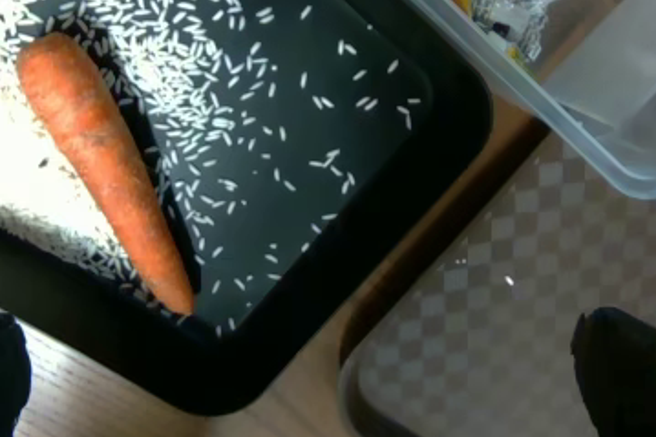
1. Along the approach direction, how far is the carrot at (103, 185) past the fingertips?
132 mm
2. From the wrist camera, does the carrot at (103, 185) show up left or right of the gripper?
left
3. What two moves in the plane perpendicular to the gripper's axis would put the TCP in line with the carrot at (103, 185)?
76 mm to the left; 50 mm down
